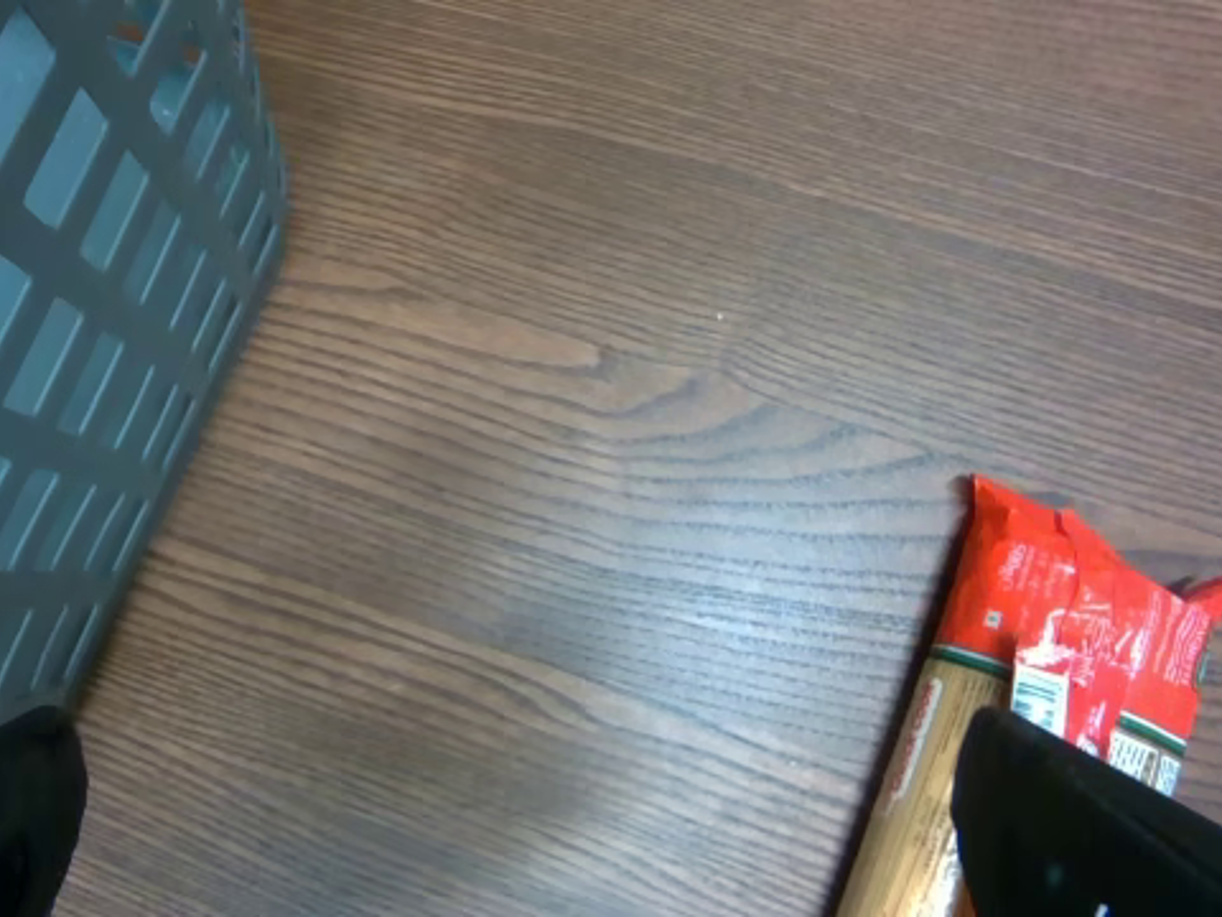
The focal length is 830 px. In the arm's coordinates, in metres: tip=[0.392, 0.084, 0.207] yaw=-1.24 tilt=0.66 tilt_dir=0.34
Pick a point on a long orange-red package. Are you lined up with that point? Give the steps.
Long orange-red package: pixel (1050, 589)
Going straight down, the gripper lands at: (507, 674)
Gap right in the image ≈ 0.181 m
Gap up in the image ≈ 0.031 m
Image right, in the arm's axes = (cos(yaw), sin(yaw)) = (cos(-1.24), sin(-1.24)) = (0.325, -0.946)
Image up, in the arm's axes = (-sin(yaw), cos(yaw)) = (0.946, 0.325)
Move = gap right * image right + gap up * image up = 0.181 * (0.325, -0.946) + 0.031 * (0.946, 0.325) = (0.088, -0.161) m
Target = tip + move = (0.392, 0.084) + (0.088, -0.161) = (0.480, -0.077) m
Distance to move = sqrt(0.088^2 + (-0.161)^2) = 0.183 m
Lined up (within 0.02 m)? 0.183 >= 0.02, so no
